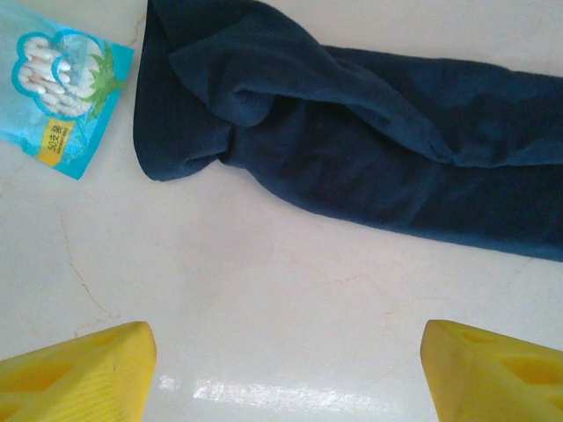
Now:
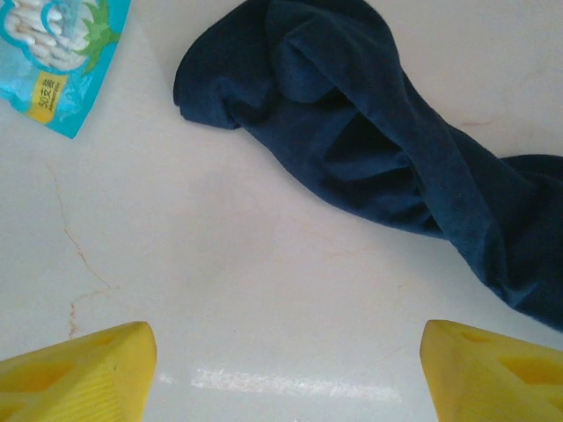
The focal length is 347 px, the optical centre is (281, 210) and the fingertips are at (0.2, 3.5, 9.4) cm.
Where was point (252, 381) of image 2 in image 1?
[253, 393]
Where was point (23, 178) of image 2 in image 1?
[31, 216]
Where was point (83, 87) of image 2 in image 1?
[88, 131]
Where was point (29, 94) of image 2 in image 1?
[39, 139]
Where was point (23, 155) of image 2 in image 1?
[31, 194]
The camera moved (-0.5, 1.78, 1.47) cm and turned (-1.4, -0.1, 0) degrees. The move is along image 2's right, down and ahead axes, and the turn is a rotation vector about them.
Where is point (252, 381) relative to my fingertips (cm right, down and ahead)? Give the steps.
In image 1: (253, 393)
Lens distortion: small
Corrected for the turn = (253, 393) rotated by (1.4, 0.1, 0) degrees = (254, 382)
Disparity in x = 254 - 252 = 2 px, too small to triangulate
Depth ≈ 25.1 cm
Right of the camera = (x - centre x) × depth / focal length = (252 - 281) × 25.1 / 347 = -2.1 cm
Down from the camera = (y - centre y) × depth / focal length = (381 - 210) × 25.1 / 347 = 12.4 cm
From the fingertips = (right, down, depth) - fingertips = (-2.1, 12.4, 25.1) - (0.2, 3.5, 9.4) = (-2.3, 8.9, 15.7) cm
Between the fingers? no
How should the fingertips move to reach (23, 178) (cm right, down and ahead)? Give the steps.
In image 1: (31, 216)
Lens distortion: small
Corrected for the turn = (31, 216) rotated by (1.4, 0.1, 0) degrees = (32, 208)
Disparity in y = 208 - 178 = 30 px
Pixels from centre = 208 - 210 = -2 px
Depth = (focal length × move down - pixels from centre × move ahead) / disparity = (347 × 1.78 - (-2) × 1.47) / 30 = (617.66 - (-2.94)) / 30 = 620.6 / 30 = 20.7 cm
Right of the camera ≈ -15.6 cm
Down from the camera ≈ -1.9 cm
From the fingertips = (right, down, depth) - fingertips = (-15.6, -1.9, 20.7) - (0.2, 3.5, 9.4) = (-15.8, -5.4, 11.3) cm
Between the fingers? no
